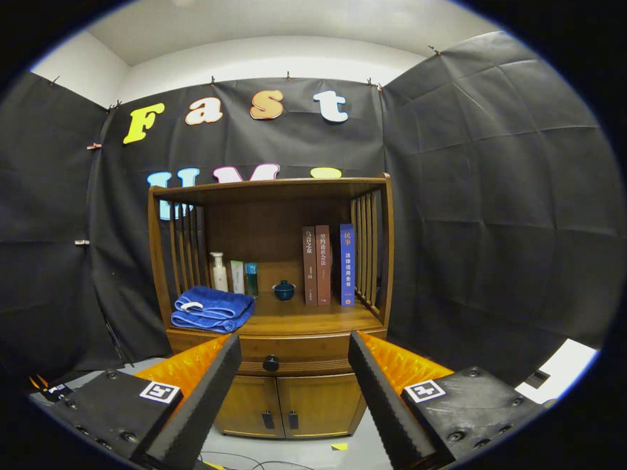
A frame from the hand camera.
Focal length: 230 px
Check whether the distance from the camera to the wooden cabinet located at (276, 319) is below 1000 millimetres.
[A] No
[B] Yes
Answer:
[B] Yes
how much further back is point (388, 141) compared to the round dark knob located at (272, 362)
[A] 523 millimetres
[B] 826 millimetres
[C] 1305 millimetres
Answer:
[B] 826 millimetres
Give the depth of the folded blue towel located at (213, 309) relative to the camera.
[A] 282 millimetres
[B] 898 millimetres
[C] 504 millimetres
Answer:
[C] 504 millimetres
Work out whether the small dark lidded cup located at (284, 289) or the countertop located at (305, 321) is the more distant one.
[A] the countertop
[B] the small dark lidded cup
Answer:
[B] the small dark lidded cup
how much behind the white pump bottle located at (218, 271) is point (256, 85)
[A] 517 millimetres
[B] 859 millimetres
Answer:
[A] 517 millimetres
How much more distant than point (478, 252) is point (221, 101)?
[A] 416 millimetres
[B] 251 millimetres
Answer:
[A] 416 millimetres
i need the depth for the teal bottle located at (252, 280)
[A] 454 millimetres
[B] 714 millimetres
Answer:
[B] 714 millimetres
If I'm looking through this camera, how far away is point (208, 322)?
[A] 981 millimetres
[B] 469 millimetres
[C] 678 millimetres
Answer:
[B] 469 millimetres
